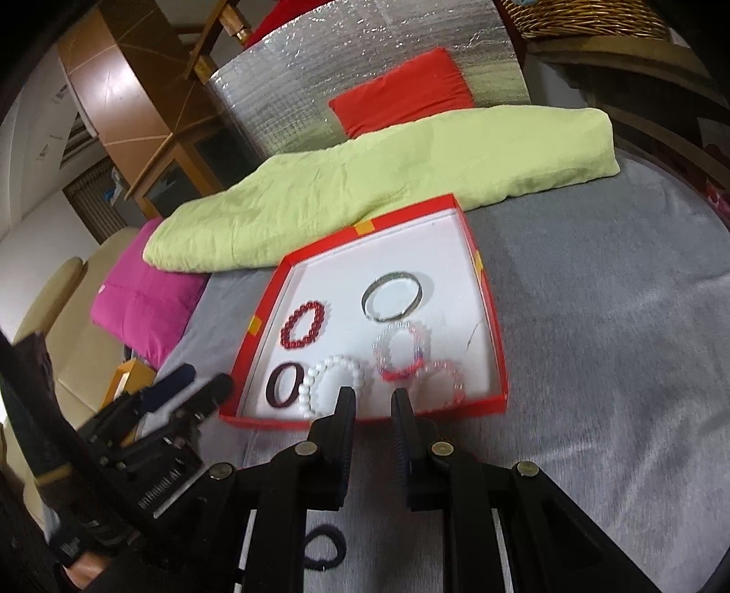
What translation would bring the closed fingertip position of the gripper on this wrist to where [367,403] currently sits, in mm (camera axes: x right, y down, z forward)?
(-3, 28, 87)

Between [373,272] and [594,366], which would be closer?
[594,366]

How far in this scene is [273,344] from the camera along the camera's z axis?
1.056 ft

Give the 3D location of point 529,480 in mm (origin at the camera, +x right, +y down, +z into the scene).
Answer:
(45, 44, 60)

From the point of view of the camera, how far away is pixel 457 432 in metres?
0.173

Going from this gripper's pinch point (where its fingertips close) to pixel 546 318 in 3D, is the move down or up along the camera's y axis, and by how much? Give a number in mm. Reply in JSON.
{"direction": "up", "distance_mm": 39}

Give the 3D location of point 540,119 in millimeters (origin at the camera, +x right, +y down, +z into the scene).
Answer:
(237, -281, 258)

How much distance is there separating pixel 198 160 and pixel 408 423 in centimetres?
103.4

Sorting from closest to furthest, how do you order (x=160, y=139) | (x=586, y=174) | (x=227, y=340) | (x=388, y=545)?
(x=388, y=545), (x=586, y=174), (x=227, y=340), (x=160, y=139)

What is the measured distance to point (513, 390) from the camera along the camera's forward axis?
173mm

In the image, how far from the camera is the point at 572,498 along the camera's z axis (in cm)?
10.7

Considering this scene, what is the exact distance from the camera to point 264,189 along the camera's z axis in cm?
51.6

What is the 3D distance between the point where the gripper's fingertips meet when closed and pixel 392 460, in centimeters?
8.1

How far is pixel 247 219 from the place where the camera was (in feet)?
1.386

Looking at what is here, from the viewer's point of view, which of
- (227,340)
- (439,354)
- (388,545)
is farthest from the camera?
(227,340)

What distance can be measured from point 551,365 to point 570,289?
7.9 centimetres

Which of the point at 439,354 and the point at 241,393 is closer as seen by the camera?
the point at 439,354

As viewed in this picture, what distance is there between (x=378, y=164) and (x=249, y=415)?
0.375 metres

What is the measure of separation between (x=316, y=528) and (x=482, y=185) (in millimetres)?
400

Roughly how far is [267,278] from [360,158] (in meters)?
0.253

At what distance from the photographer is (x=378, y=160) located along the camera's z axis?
0.373 m

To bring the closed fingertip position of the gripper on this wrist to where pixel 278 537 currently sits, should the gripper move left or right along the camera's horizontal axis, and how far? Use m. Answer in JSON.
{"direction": "left", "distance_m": 0.021}

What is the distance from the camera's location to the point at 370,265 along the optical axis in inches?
13.07

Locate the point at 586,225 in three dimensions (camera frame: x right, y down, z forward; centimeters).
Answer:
(24.4, -10.9, 23.2)

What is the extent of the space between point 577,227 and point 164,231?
2.322 ft

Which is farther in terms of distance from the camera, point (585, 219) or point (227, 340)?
point (227, 340)

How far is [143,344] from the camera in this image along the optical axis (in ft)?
1.496
